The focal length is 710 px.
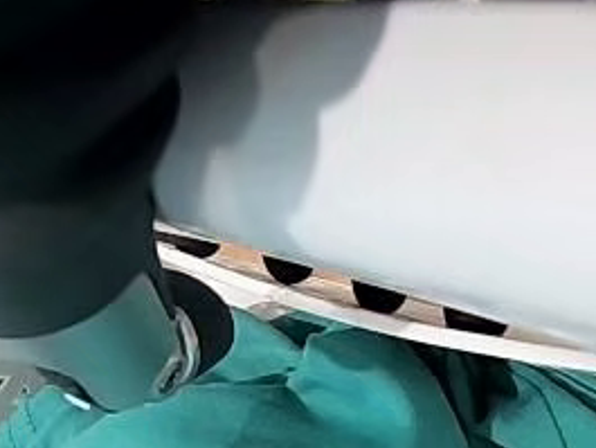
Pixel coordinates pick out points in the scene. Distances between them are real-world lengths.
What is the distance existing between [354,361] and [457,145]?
6.9 cm

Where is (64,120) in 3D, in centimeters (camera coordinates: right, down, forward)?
(-2.0, -0.8, 6.4)

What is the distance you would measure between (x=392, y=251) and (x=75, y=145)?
3.4cm

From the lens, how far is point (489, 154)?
0.229 feet

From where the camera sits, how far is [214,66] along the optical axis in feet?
0.270

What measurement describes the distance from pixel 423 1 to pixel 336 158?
0.018 metres

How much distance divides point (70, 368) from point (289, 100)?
39 millimetres

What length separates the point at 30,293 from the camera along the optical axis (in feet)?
0.233

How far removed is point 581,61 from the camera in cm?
6.7

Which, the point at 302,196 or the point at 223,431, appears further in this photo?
the point at 223,431

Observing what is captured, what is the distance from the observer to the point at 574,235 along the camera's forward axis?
0.067m

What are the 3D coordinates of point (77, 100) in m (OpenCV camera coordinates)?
(-0.019, -0.010, 0.065)

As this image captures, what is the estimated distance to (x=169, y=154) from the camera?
0.087 meters

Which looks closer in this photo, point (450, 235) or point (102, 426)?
point (450, 235)

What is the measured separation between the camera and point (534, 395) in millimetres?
148

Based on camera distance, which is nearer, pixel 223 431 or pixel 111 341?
pixel 111 341

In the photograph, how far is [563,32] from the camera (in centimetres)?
6.8

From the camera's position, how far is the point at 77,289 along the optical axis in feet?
0.241

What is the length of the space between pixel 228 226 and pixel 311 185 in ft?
0.048

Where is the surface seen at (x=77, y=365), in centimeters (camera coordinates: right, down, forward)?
(-2.5, 1.6, 8.1)
